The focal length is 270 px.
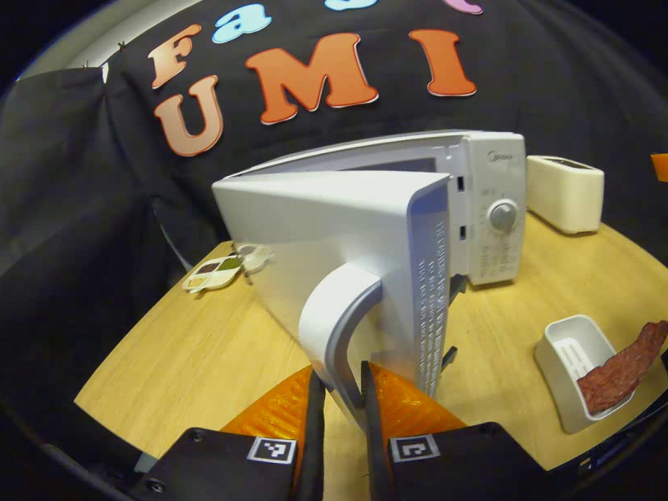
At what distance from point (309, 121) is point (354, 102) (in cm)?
15.2

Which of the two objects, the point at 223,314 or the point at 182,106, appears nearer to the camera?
the point at 223,314

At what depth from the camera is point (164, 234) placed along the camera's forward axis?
0.976 m

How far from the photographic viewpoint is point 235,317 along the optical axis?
0.456m

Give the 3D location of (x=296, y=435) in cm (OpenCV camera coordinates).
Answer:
(-1.4, 8.0, 7.5)

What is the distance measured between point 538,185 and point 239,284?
0.746m

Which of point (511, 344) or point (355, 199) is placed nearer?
point (355, 199)

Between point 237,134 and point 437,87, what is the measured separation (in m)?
0.655

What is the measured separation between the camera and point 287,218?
0.165 m

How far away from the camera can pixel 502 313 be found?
0.289 metres

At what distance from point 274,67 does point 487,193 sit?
29.54 inches

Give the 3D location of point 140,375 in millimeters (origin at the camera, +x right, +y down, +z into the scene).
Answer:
(-353, 255, 321)

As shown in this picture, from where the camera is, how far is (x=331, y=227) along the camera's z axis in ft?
0.413

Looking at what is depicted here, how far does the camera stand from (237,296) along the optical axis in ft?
1.733

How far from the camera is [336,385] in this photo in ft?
0.368

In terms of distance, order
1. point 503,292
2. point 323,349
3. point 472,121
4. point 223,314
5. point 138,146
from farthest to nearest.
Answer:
point 138,146 → point 472,121 → point 223,314 → point 503,292 → point 323,349

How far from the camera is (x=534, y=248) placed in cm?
39.5

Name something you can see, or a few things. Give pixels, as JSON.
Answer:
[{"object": "white tray", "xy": [576, 368]}]
